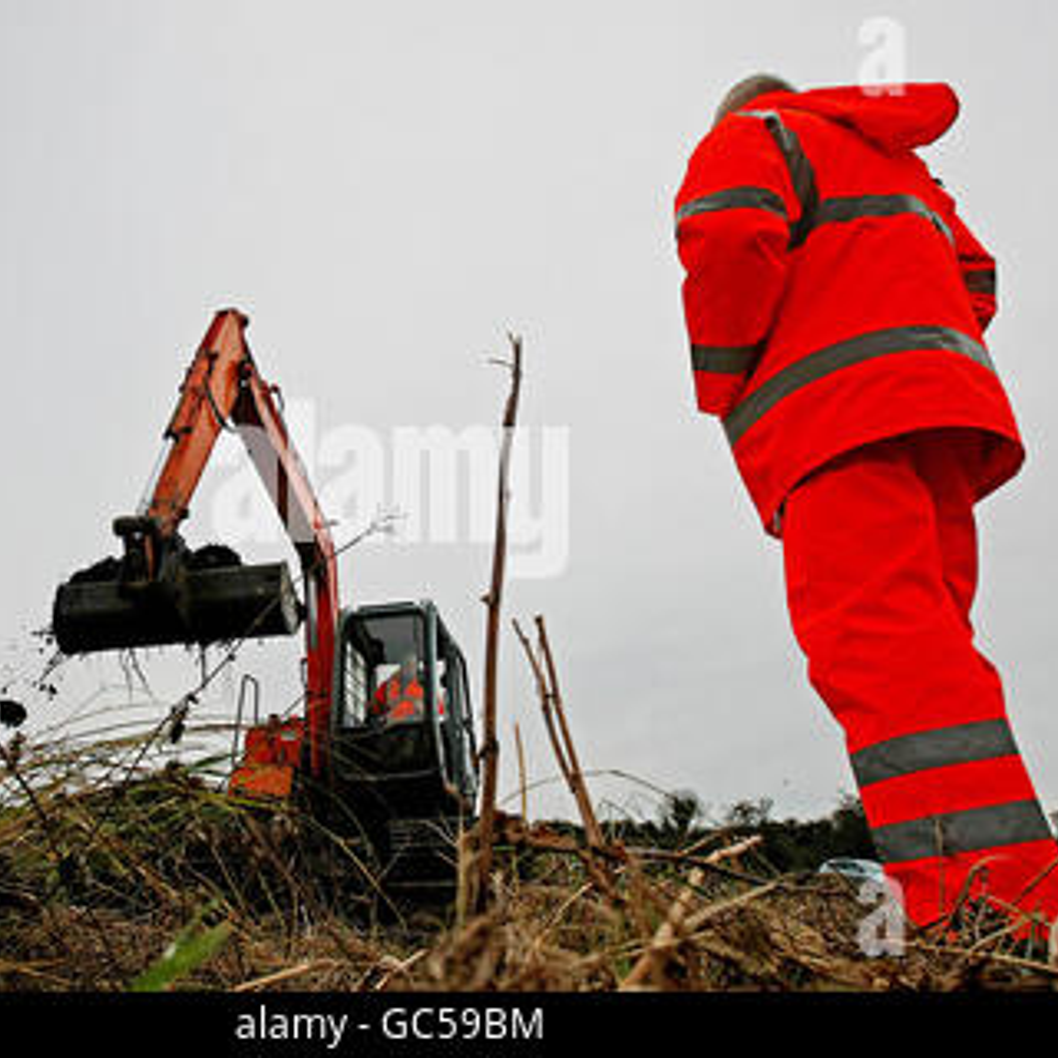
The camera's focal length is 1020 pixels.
- Is the person in orange hi-vis suit near (874, 461) in excess of 3 meters from the lens? Yes or no?
- no
- Is the jacket sleeve near (732, 252) in excess of 1 meter from the lens? Yes or no?
- yes
- Is the orange hi-vis trousers in excess of 4 meters from the lens? Yes or no?
- no
- Is the surface at (851, 606) in excess of 4 meters from the lens? Yes or no?
- no
- Is the surface at (881, 626) in excess of 0.78 meters from the lens? Yes or no?
- yes
- Is the surface at (943, 649) in excess of 1 meter from the lens? Yes or no?
- yes
- Give me the range from the camera to the surface at (834, 669).
- 1.75 meters
